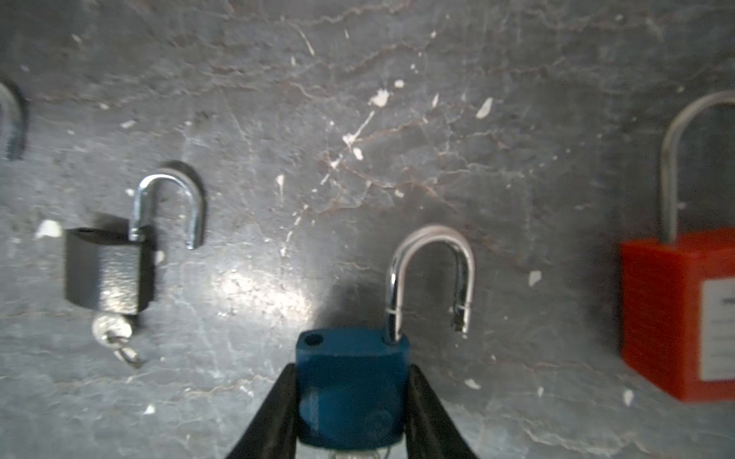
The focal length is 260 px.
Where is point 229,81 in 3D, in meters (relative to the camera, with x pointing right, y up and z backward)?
(-0.047, 0.054, -0.099)

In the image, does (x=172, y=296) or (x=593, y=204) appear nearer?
(x=593, y=204)

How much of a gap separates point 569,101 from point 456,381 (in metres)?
0.107

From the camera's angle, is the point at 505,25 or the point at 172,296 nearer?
the point at 505,25

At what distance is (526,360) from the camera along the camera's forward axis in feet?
0.337

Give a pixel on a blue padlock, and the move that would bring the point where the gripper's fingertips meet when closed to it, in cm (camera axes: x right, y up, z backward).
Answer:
[352, 385], offset (0.1, 0.6, 1.5)

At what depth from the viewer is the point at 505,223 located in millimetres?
96

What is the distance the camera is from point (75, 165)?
0.110 m

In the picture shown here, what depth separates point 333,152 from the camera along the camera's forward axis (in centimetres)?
9.9

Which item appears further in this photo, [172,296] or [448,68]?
[172,296]

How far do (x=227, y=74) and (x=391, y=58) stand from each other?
6.2 centimetres

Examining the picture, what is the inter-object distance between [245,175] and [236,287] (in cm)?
4.5

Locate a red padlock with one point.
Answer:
(676, 310)

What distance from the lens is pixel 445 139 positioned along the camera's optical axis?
94 mm

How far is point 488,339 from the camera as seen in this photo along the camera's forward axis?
103mm

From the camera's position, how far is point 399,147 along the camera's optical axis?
0.096 metres

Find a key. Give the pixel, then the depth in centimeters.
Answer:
(111, 330), 11.3 centimeters

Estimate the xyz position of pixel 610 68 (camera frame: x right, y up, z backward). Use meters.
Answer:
(0.087, 0.051, -0.086)

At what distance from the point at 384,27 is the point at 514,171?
6.7 centimetres

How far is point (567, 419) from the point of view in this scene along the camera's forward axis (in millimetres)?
105

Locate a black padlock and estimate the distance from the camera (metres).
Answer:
(107,270), 0.102 metres
